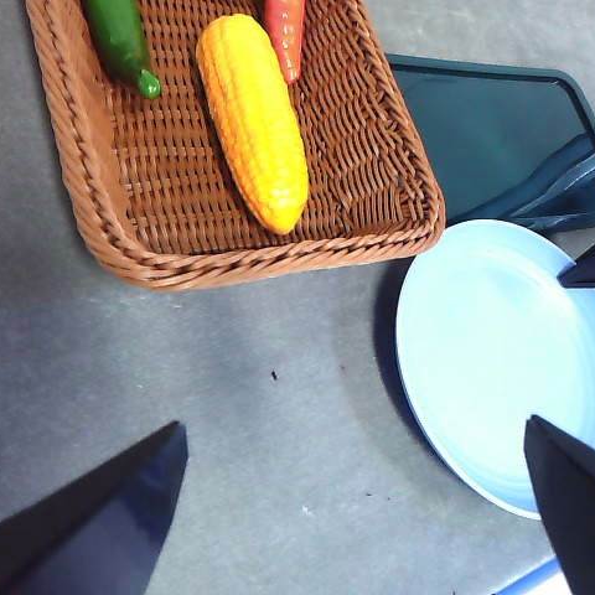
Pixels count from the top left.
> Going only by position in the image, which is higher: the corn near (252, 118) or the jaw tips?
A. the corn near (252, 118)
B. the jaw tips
A
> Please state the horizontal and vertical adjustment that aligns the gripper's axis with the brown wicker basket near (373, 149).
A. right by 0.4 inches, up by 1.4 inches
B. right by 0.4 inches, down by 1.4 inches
A
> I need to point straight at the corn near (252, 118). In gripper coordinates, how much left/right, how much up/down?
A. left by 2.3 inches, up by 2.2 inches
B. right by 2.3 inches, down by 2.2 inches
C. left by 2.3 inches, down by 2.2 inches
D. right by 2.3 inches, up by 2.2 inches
A
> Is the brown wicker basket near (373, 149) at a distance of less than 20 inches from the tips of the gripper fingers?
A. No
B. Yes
B
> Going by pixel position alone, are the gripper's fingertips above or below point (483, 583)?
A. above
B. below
A
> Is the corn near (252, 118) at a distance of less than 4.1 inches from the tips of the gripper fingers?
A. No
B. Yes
A
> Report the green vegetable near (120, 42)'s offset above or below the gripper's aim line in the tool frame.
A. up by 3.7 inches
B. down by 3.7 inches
A
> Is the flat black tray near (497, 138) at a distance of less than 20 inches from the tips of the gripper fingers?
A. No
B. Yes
B
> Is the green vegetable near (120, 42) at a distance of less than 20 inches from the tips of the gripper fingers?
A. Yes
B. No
A
